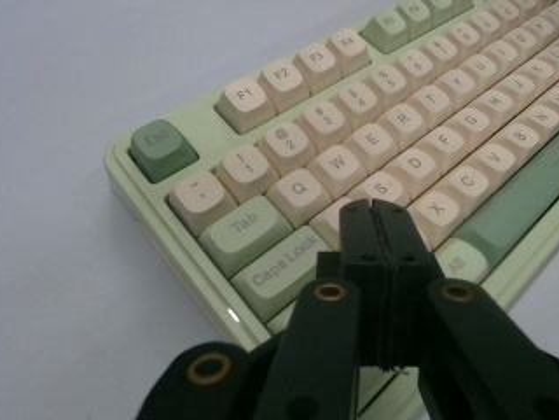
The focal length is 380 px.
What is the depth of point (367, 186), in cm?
14.1
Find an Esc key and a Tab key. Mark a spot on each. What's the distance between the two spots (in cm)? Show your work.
Esc key: pixel (163, 149), depth ≈ 13.4 cm
Tab key: pixel (245, 230), depth ≈ 12.6 cm
Gap across the image ≈ 4.2 cm
Depth gap = 13.4 − 12.6 = 0.8 cm
Distance = √(gap across the image² + depth gap²) = √(4.2² + 0.8²) = 4.3 cm
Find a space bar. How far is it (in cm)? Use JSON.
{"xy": [547, 172], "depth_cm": 15.3}
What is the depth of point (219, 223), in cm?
12.6
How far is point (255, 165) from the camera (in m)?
0.14
